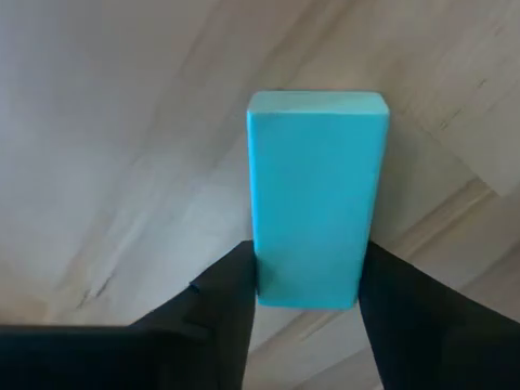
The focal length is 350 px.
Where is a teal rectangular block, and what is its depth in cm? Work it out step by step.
Pixel: (316, 130)
Opposite edges: (251, 199), (374, 199)
Size in the image = 374 − 251 = 123 px
Physical size ≈ 2.9 cm
Distance = focal length × physical size / size in the image = 350 × 2.9 / 123 = 8.3 cm
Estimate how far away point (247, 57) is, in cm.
8.5
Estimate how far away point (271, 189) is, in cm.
8.3
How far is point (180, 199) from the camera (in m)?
0.111
